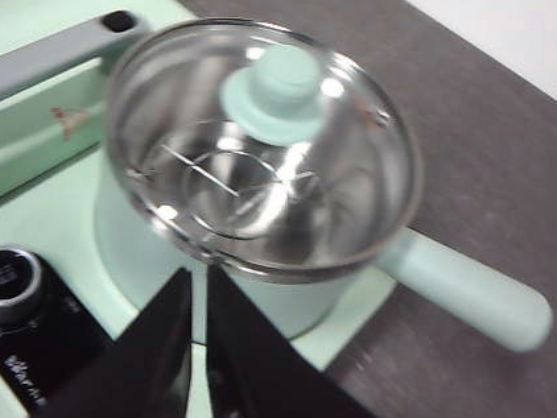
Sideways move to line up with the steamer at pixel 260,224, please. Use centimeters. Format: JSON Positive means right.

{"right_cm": 3.6}

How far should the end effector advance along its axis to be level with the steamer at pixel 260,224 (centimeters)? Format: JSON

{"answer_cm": 19.2}

